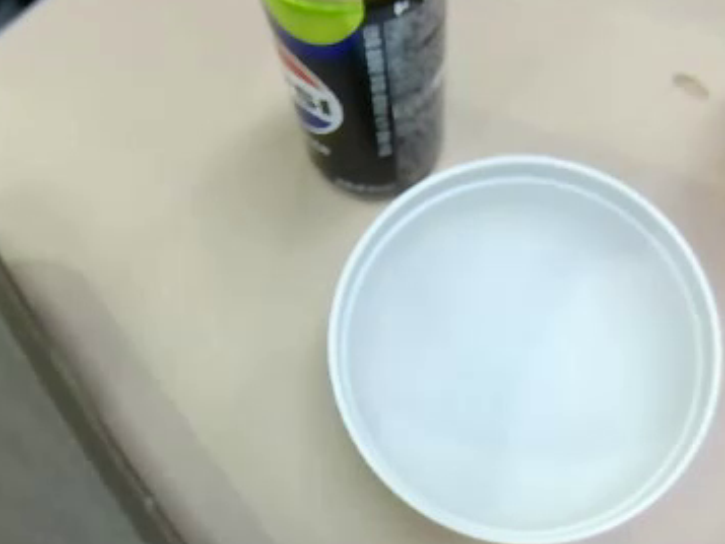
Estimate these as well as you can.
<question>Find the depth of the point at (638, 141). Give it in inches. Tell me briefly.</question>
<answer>In camera coordinates, the point at (638, 141) has a depth of 10.7 in.</answer>
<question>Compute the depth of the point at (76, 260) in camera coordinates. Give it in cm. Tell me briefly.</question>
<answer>The distance between the lens and the point at (76, 260) is 27.3 cm.</answer>
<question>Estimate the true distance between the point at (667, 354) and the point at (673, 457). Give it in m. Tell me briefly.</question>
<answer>The point at (667, 354) and the point at (673, 457) are 0.039 m apart.</answer>
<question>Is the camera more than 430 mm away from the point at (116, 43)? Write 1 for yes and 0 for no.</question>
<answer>0</answer>
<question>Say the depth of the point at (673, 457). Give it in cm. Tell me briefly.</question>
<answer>The point at (673, 457) sits 19.9 cm from the camera.</answer>
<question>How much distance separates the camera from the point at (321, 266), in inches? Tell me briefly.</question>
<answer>The camera is separated from the point at (321, 266) by 10.4 in.</answer>
